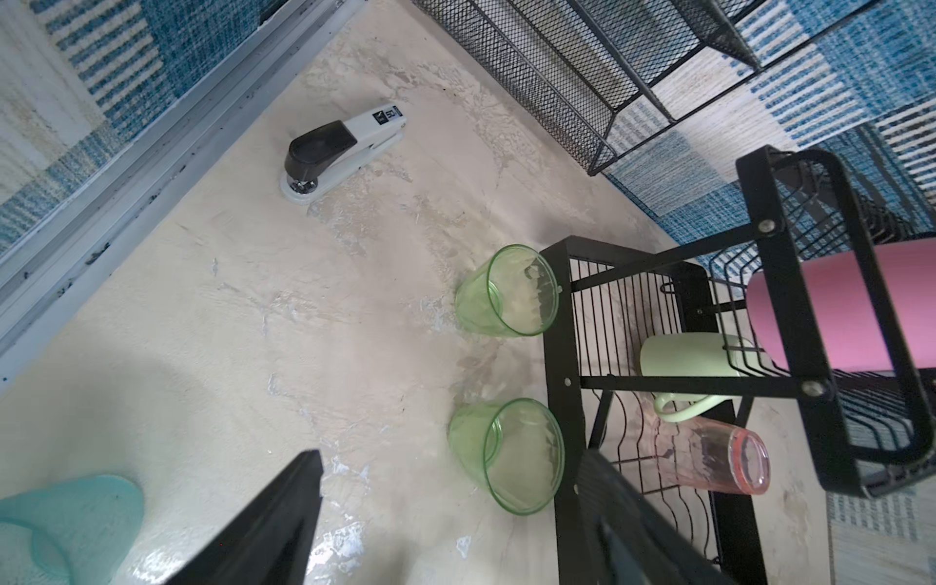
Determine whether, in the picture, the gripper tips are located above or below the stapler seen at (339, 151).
Below

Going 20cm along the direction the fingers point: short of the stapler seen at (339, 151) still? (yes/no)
Yes

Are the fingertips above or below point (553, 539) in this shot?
Above

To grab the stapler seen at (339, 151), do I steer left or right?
left

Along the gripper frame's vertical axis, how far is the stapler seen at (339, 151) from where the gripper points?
Up by 5.4cm

